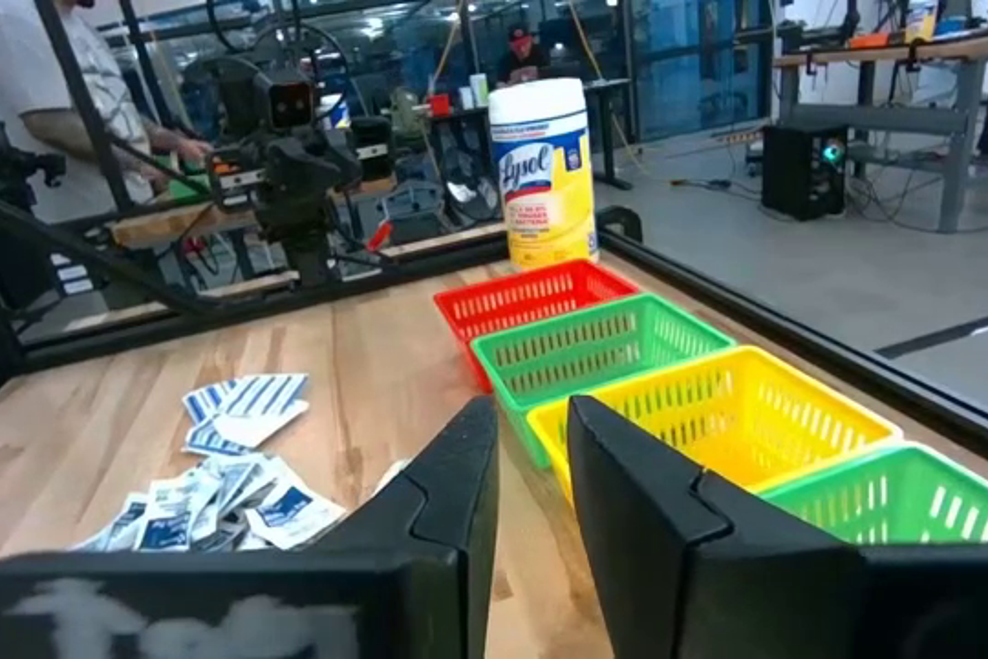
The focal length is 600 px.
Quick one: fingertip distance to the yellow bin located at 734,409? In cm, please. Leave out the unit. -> 30.3
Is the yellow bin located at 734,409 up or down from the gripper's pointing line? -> down
